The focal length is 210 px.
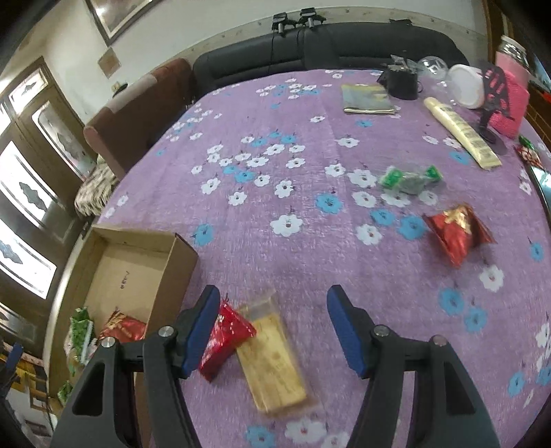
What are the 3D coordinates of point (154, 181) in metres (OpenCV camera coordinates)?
(-0.189, -0.082, 0.289)

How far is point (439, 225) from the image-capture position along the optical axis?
11.9cm

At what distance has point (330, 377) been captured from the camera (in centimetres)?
11.0

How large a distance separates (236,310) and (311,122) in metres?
0.252

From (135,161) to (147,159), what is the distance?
0.975 m

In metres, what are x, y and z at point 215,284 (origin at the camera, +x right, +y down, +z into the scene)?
(-0.050, 0.043, 0.169)

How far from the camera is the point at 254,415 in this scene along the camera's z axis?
0.105m

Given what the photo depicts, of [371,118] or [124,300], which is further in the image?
[371,118]

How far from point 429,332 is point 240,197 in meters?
0.207

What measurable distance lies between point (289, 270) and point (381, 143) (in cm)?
17.9

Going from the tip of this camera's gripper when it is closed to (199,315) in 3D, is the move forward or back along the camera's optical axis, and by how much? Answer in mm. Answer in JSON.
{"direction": "back", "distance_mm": 43}

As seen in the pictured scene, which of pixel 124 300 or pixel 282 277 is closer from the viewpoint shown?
pixel 282 277

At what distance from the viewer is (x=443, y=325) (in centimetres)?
10.1

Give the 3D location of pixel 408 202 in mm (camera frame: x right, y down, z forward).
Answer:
(118, -27, 157)

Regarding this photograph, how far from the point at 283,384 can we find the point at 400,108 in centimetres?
36.4

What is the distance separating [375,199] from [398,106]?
0.695 ft

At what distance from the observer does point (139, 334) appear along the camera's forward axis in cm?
13.9

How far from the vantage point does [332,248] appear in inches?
6.19

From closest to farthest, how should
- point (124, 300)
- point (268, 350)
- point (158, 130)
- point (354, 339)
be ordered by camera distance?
point (354, 339) < point (268, 350) < point (124, 300) < point (158, 130)

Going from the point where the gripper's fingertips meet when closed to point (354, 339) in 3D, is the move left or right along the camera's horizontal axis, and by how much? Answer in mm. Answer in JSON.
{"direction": "right", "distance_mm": 31}

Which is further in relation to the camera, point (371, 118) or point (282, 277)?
point (371, 118)

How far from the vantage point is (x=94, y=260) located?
226 mm

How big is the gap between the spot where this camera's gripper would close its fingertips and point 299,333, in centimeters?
3.5

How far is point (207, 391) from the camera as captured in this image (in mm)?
121

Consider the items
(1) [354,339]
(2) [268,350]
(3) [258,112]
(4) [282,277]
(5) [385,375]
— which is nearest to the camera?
(5) [385,375]

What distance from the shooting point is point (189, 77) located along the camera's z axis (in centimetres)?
119.1

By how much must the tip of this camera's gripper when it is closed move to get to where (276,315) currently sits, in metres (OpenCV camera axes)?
(0.000, 0.019, 0.008)
